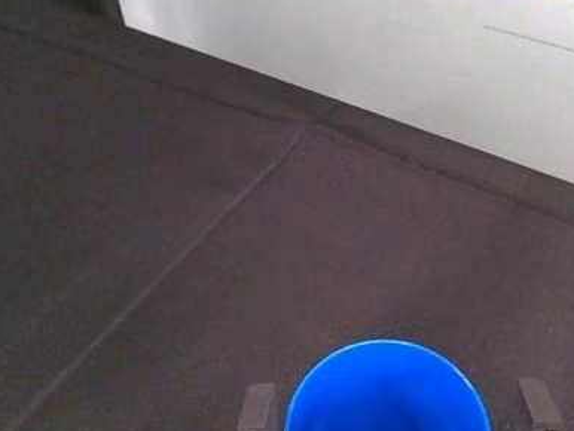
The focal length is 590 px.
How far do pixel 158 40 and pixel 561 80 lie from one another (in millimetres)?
417

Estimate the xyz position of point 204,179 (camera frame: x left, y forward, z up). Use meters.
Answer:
(0.055, 0.408, 0.025)

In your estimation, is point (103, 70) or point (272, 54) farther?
point (272, 54)

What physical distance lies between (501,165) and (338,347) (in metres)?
0.181

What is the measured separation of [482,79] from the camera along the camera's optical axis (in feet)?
2.181

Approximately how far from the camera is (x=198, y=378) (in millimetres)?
303

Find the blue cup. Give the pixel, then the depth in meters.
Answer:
(387, 424), 0.237 meters

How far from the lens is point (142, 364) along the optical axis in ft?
1.023

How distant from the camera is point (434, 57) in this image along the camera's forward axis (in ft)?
2.254

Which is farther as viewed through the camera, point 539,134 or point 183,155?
point 539,134

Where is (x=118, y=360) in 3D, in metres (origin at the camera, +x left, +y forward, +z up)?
(0.086, 0.315, -0.075)

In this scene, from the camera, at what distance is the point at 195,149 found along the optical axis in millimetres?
431

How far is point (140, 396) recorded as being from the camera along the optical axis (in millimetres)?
299

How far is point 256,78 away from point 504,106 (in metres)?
0.333

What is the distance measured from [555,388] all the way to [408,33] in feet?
1.691

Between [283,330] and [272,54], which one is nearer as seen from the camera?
[283,330]

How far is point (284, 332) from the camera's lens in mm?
317

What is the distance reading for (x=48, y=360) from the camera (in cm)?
31.9
